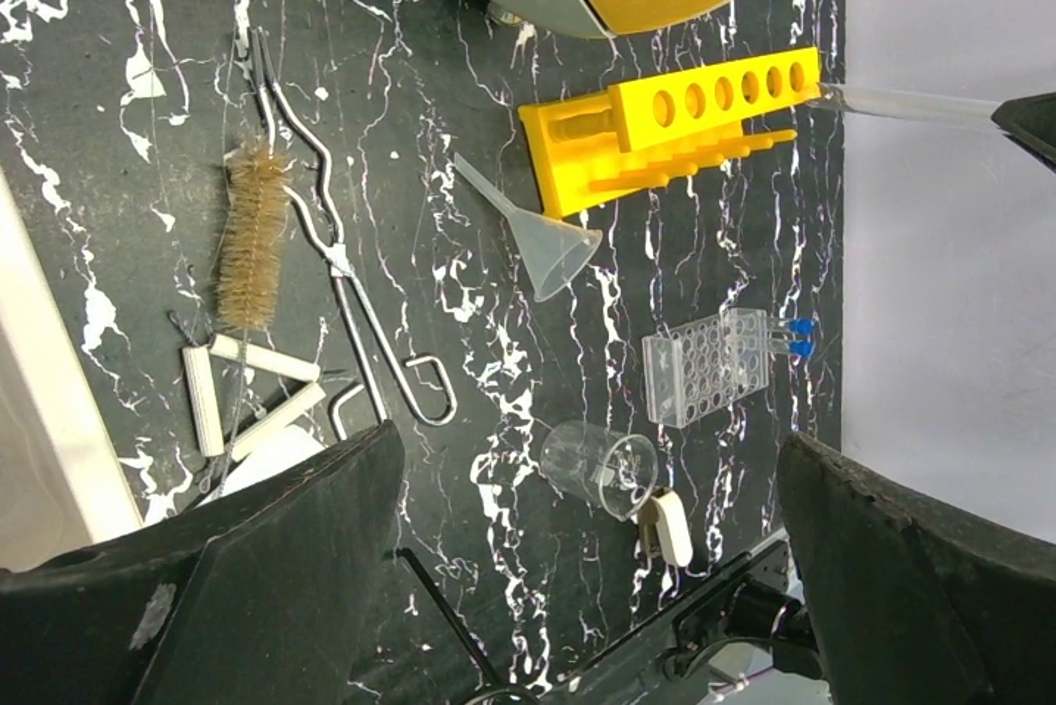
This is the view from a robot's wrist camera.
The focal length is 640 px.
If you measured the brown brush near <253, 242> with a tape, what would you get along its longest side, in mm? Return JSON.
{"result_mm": 95}
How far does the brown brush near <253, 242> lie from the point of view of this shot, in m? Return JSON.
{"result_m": 0.307}
